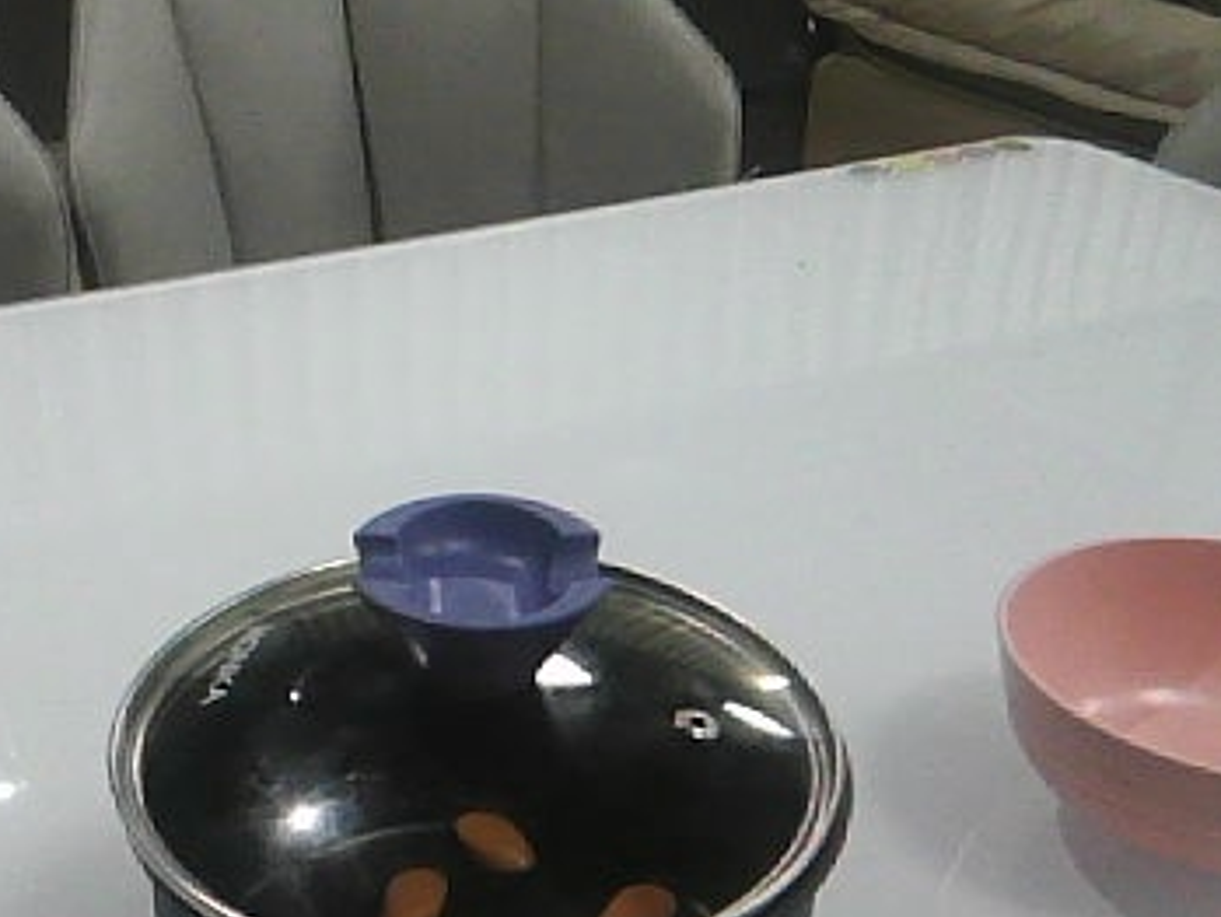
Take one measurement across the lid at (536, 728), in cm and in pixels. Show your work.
Actual size ≈ 16.8 cm
Opposite edges: (118, 785), (811, 692)
Size in pixels = √((811 − 118)² + (785 − 692)²) = 699 px
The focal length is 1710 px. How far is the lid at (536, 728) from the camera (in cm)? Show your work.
Distance from the camera = focal length × actual size / size in pixels = 1710 × 16.8 / 699 = 41.1 cm
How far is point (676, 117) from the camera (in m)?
1.214
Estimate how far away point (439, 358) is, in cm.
82.9
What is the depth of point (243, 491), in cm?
71.5
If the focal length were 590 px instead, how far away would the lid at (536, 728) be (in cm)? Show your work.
Distance from the camera = focal length × actual size / size in pixels = 590 × 16.8 / 699 = 14.2 cm
